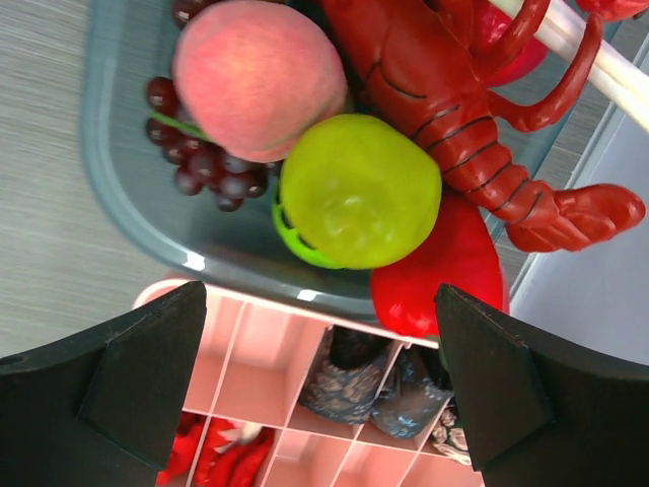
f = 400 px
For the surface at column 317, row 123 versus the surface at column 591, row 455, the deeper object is the surface at column 317, row 123.
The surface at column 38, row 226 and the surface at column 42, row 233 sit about 0.006 m from each other.
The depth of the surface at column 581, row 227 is 0.194 m.
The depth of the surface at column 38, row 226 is 0.301 m.
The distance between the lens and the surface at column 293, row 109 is 0.173 m.
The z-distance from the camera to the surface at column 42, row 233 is 0.304 m.
